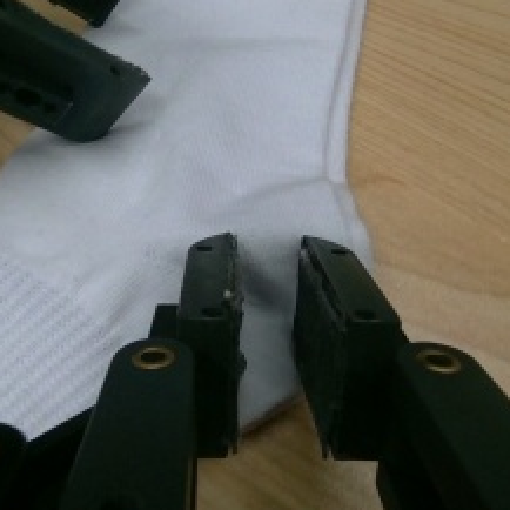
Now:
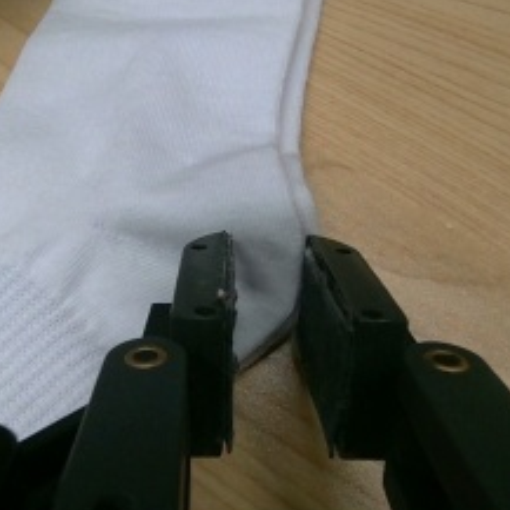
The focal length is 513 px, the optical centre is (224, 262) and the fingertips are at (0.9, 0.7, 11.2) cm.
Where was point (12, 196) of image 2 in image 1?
[60, 217]
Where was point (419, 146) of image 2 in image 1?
[469, 161]
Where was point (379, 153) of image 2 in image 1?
[429, 168]
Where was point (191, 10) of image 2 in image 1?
[234, 29]
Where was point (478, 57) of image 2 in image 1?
out of view
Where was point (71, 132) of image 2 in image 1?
[121, 157]
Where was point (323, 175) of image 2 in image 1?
[375, 189]
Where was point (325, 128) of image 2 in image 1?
[374, 141]
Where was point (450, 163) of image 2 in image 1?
[500, 177]
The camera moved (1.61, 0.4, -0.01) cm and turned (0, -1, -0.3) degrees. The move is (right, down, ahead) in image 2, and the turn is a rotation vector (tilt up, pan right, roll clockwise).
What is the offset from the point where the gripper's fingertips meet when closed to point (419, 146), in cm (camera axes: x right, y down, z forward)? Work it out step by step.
In image 1: (469, 161)
Lens distortion: small
Without the rotation = (469, 161) rotated by (0, 1, 0.3) degrees = (481, 161)
Disparity in x = 481 - 419 = 62 px
Pixels from centre = 481 - 224 = 257 px
Depth = (focal length × move right - pixels from centre × move ahead) / disparity = (513 × 1.61 - 257 × (-0.01)) / 62 = (825.93 - (-2.57)) / 62 = 828.5 / 62 = 13.4 cm
Right of the camera = (x - centre x) × depth / focal length = (419 - 224) × 13.4 / 513 = 5.1 cm
Down from the camera = (y - centre y) × depth / focal length = (146 - 262) × 13.4 / 513 = -3.0 cm
Offset = (right, down, depth) - fingertips = (5.1, -3.0, 13.4) - (0.9, 0.7, 11.2) = (4.2, -3.7, 2.2) cm
Would closing now pinch that exact spot? no
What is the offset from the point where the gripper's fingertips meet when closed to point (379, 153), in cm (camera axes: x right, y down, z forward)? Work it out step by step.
In image 1: (429, 168)
Lens distortion: small
Without the rotation = (429, 168) rotated by (0, 1, 0.3) degrees = (440, 168)
Disparity in x = 440 - 379 = 61 px
Pixels from centre = 440 - 224 = 216 px
Depth = (focal length × move right - pixels from centre × move ahead) / disparity = (513 × 1.61 - 216 × (-0.01)) / 61 = (825.93 - (-2.16)) / 61 = 828.09 / 61 = 13.6 cm
Right of the camera = (x - centre x) × depth / focal length = (379 - 224) × 13.6 / 513 = 4.1 cm
Down from the camera = (y - centre y) × depth / focal length = (153 - 262) × 13.6 / 513 = -2.9 cm
Offset = (right, down, depth) - fingertips = (4.1, -2.9, 13.6) - (0.9, 0.7, 11.2) = (3.2, -3.6, 2.4) cm
Would closing now pinch that exact spot? no
